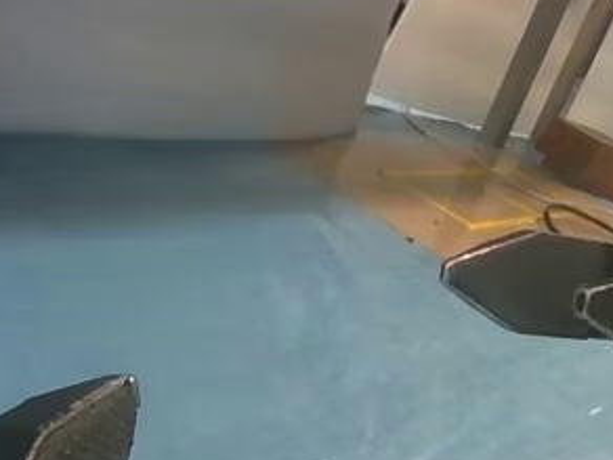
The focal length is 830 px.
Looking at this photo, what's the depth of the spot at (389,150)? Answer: 96.7 cm.
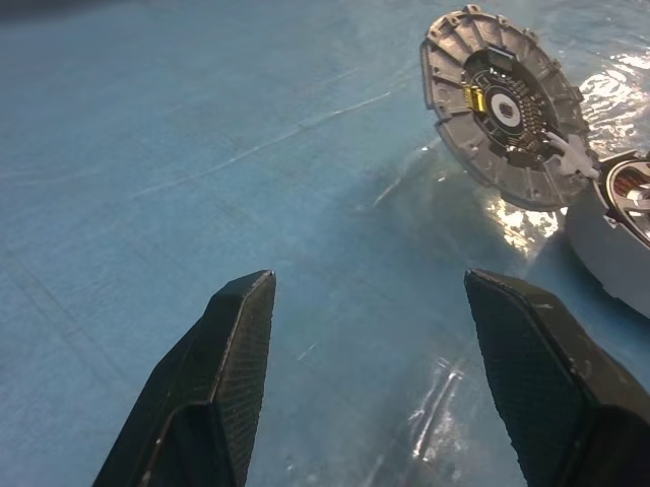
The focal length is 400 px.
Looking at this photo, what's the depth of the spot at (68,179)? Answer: 21.4 cm.
